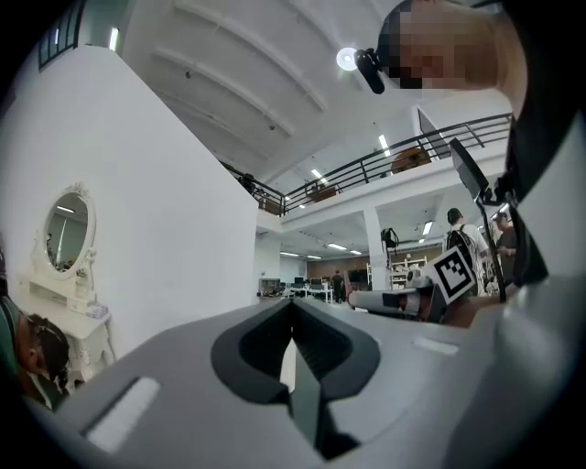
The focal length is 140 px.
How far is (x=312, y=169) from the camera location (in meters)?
5.750

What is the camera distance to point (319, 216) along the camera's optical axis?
3.223 m

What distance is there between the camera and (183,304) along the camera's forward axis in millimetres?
891

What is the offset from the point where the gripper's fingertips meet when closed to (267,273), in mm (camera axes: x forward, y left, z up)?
(4623, 834, -1312)

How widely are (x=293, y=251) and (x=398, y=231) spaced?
4313 mm

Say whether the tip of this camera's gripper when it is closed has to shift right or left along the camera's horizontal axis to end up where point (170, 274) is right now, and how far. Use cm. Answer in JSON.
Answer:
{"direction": "left", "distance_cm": 97.0}

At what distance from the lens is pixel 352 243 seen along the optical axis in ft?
19.229

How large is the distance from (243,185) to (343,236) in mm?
3891

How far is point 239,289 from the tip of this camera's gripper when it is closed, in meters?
1.384

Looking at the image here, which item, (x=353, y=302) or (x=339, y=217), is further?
(x=339, y=217)

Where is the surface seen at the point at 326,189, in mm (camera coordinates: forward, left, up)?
(3605, -953, 1239)

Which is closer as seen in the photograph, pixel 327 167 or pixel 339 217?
pixel 339 217

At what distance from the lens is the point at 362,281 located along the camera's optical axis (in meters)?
6.641

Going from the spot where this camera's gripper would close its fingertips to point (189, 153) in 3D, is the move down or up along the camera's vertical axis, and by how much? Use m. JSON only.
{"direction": "up", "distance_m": 0.894}

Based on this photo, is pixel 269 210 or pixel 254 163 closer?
pixel 269 210

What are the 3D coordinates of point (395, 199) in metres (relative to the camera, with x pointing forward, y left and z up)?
(2.131, -1.878, 0.643)

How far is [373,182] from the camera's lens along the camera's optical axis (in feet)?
7.815

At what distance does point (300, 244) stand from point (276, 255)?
114.9cm

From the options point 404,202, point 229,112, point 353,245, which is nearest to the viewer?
point 404,202

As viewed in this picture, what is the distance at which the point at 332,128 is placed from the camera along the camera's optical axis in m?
3.726

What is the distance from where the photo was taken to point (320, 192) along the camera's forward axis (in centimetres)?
365.4

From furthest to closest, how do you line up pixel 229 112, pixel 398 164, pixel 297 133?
pixel 297 133 → pixel 229 112 → pixel 398 164

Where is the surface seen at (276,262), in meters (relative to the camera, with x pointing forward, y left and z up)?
(5.131, 0.540, -1.048)

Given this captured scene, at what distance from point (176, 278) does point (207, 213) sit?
0.647m

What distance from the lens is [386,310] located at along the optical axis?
0.164 m

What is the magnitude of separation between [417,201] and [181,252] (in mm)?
3606

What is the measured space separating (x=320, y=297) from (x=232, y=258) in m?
5.890
